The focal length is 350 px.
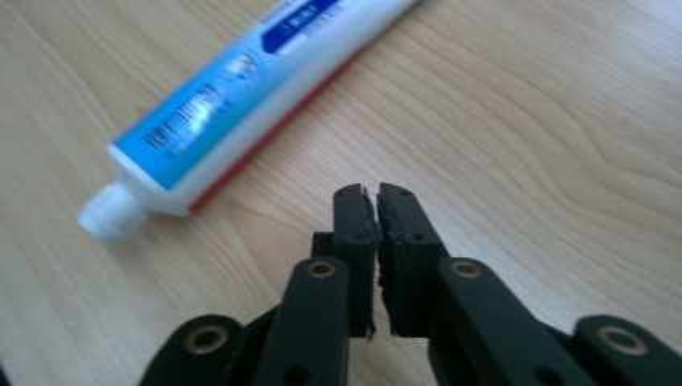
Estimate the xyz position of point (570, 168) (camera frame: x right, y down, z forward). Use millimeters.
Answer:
(97, -10, 147)

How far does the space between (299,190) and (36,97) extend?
14.9cm

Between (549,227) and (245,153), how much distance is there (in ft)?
0.411

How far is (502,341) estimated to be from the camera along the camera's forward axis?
51 millimetres

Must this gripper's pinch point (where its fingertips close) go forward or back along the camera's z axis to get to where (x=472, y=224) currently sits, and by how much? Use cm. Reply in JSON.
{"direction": "forward", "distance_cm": 2.8}

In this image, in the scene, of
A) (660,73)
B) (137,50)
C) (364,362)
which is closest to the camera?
(364,362)

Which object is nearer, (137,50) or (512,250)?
(512,250)

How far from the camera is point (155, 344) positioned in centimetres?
13.1

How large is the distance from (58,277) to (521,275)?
0.185 metres

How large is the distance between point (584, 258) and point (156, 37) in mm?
229

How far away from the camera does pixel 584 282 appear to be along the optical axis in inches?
5.12

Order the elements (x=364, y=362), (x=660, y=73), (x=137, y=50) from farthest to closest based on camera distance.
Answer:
(x=137, y=50)
(x=660, y=73)
(x=364, y=362)

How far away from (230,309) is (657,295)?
6.23 inches

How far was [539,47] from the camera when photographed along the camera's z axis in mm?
170

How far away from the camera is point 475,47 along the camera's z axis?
0.173m

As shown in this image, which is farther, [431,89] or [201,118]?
[431,89]

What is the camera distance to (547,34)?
17.3 cm

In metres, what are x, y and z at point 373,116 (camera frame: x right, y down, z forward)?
(0.016, -0.035, 0.161)

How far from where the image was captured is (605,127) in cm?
15.2

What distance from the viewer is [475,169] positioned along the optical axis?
0.149 m

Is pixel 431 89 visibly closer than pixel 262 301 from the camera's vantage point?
No

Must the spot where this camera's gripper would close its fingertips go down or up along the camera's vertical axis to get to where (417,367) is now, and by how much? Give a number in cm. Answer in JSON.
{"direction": "down", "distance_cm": 5.6}

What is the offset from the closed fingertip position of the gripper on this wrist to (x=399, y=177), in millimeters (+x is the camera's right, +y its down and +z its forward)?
(17, -13, 38)

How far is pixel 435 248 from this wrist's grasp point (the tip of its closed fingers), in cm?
4.0

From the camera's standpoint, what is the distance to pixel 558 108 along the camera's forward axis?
157mm

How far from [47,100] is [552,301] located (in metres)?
0.249

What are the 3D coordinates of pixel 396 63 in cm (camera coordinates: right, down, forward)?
(2.8, -6.3, 17.2)
